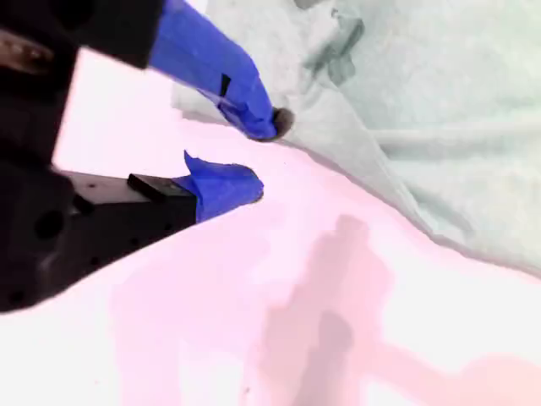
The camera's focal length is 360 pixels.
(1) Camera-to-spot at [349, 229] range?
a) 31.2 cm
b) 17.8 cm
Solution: b
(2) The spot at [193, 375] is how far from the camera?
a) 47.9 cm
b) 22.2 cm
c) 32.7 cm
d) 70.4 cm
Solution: b
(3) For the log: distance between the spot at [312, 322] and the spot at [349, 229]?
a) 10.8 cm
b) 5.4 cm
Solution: b
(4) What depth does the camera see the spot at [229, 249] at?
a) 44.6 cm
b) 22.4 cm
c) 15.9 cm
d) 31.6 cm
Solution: b
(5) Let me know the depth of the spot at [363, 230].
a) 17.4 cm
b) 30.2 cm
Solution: a
